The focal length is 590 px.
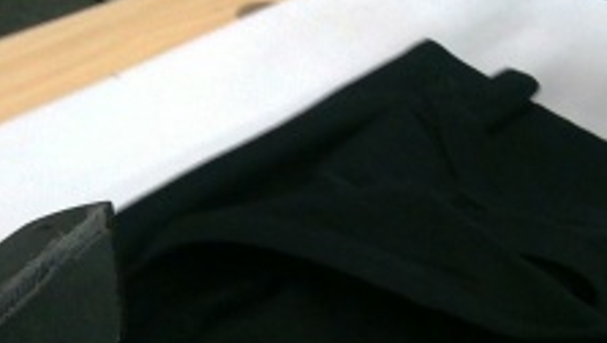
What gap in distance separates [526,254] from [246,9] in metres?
0.29

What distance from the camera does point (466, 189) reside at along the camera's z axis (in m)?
0.30

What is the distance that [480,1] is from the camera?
0.48m

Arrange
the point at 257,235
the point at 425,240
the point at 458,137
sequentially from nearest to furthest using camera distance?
the point at 257,235 → the point at 425,240 → the point at 458,137

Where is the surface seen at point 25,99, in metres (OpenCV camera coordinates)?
(-0.158, -0.041, 0.352)

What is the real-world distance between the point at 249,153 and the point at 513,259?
0.13m

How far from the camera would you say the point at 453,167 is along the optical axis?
309 millimetres

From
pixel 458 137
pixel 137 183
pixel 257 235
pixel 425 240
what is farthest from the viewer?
pixel 458 137

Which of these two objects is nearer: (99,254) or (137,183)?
(99,254)

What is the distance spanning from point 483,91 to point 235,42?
6.29 inches

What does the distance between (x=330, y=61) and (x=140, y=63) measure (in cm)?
11.6

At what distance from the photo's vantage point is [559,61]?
42.3 cm

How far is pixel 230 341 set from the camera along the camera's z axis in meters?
0.23

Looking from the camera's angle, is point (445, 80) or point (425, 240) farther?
point (445, 80)

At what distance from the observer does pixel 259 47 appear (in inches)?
15.10

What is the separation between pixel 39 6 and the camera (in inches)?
63.04

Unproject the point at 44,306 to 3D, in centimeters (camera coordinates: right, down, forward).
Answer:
(-2.9, 1.5, 6.9)

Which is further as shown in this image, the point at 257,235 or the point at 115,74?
the point at 115,74

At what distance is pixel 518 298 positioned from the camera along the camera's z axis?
0.24 meters

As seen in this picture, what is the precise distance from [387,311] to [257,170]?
8.6 centimetres

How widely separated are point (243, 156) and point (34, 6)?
1545 mm

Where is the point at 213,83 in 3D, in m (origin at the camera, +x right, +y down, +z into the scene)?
(-0.051, -0.051, 0.350)

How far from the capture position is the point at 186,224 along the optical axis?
0.21 metres
